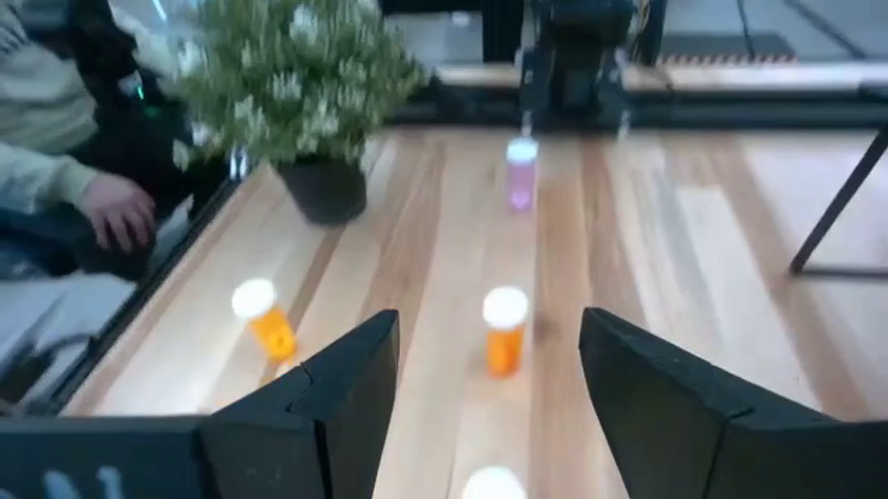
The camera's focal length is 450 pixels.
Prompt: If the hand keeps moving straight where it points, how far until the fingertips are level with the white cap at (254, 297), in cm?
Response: 16.4 centimetres in the pointing direction.

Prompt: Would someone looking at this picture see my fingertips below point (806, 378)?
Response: No.

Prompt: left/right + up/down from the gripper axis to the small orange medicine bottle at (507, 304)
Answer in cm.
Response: The alignment correction needed for the small orange medicine bottle at (507, 304) in the gripper's frame is 2.3 centimetres to the right and 6.9 centimetres down.

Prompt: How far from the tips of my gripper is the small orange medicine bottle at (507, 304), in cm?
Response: 16.2 centimetres away.

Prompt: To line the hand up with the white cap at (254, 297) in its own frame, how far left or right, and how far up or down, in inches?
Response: The in-plane displacement from the gripper axis to the white cap at (254, 297) amounts to 5.4 inches to the left and 2.9 inches down.

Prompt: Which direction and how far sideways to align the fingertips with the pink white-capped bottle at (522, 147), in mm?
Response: It comes to 52 millimetres to the right.

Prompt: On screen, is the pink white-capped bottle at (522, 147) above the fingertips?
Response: Yes.

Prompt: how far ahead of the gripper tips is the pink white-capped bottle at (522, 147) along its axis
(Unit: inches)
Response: That'd be 12.0 inches.

